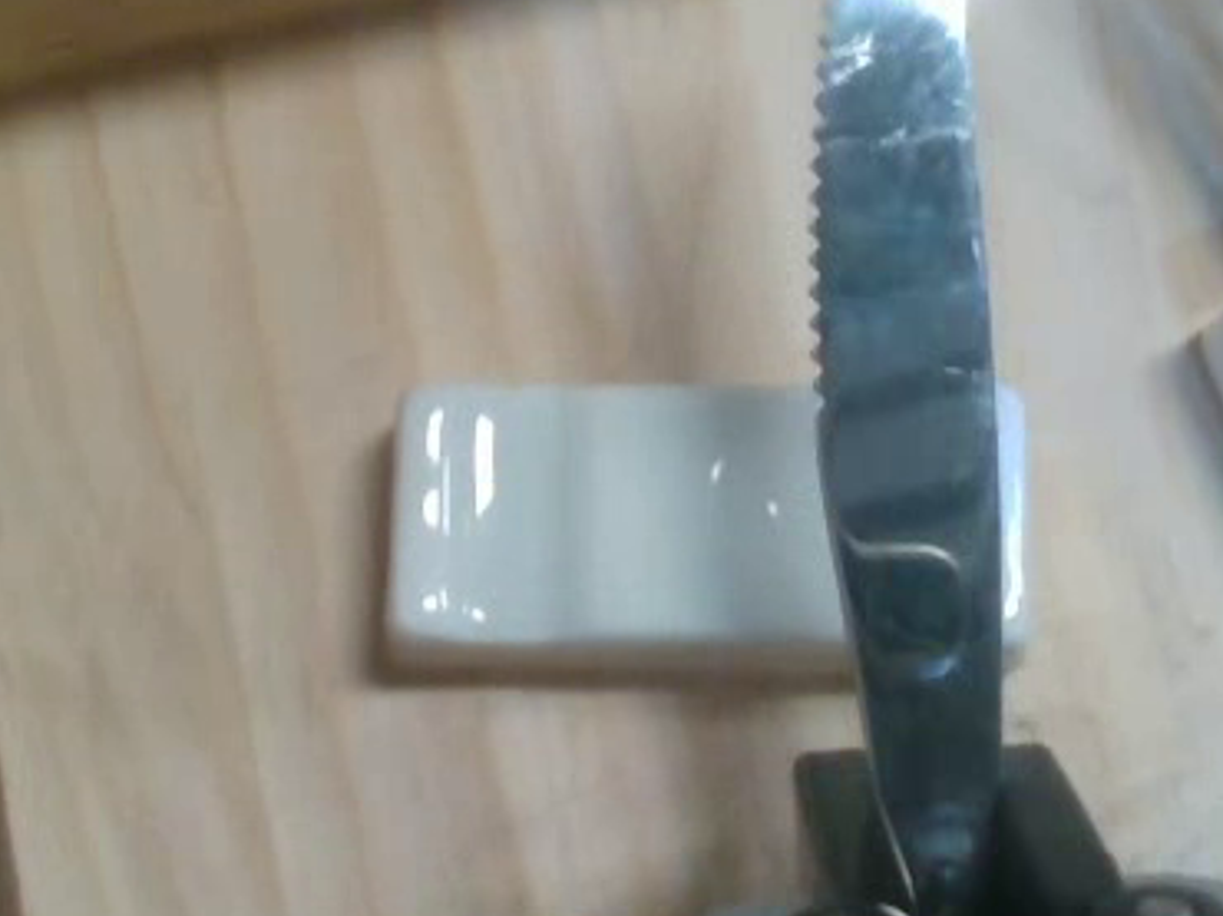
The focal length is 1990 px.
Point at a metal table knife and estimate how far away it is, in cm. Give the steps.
Pixel: (900, 256)
Opposite edges: (821, 338), (990, 330)
Apparent span = √((990 - 821)² + (338 - 330)²) = 169 px
True span ≈ 1.4 cm
Depth = focal length · true span / apparent span = 1990 · 1.4 / 169 = 16.5 cm
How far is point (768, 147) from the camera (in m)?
0.26
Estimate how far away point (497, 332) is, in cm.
25.9
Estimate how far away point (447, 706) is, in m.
0.25
